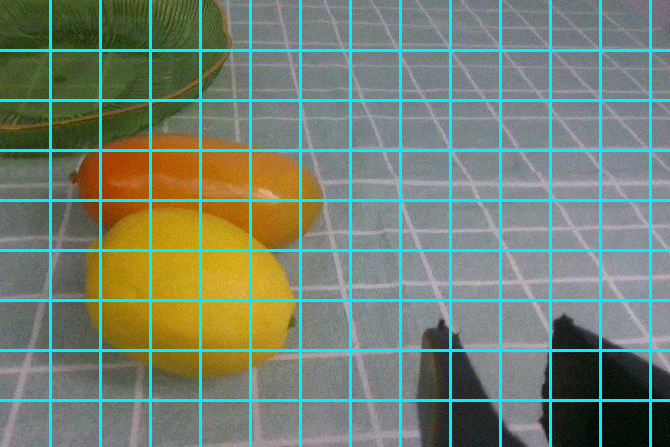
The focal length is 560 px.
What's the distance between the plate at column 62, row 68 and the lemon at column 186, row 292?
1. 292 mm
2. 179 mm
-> 1. 292 mm
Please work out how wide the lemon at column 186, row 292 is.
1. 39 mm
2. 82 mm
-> 2. 82 mm
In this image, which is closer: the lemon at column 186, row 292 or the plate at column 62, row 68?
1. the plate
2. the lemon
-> 2. the lemon
